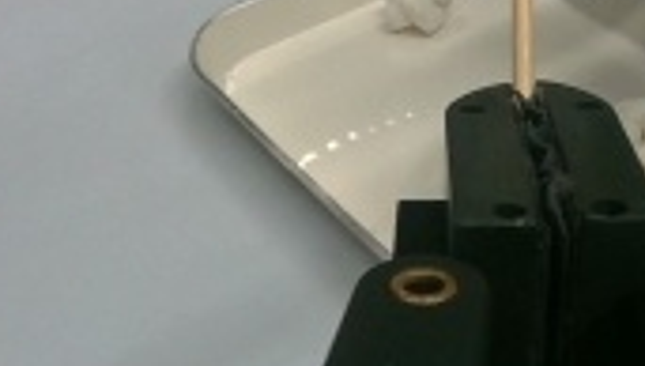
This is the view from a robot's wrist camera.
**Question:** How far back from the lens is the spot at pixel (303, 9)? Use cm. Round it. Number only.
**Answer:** 30

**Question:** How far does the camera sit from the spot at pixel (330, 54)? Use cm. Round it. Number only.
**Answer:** 30

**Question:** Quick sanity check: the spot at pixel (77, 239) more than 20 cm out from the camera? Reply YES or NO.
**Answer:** YES

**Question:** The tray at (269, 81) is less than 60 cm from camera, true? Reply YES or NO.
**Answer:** YES

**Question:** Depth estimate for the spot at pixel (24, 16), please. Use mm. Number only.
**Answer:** 327

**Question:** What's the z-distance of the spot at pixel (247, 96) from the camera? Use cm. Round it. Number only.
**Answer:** 28

